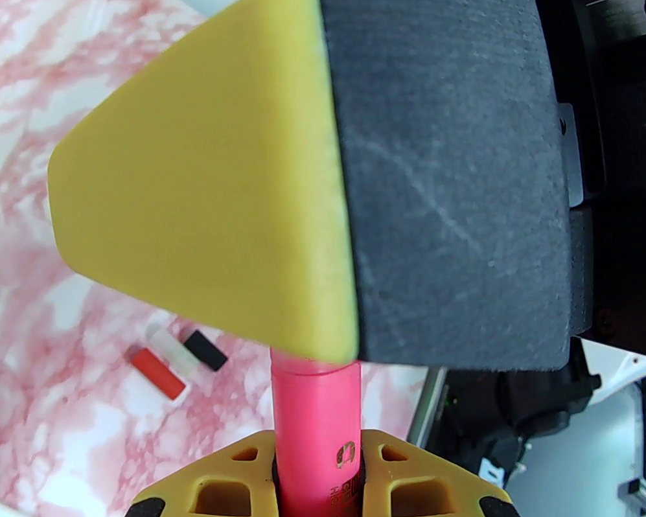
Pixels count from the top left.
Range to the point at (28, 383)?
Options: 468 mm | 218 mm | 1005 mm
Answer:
218 mm
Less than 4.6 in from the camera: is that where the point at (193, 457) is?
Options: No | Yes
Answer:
No
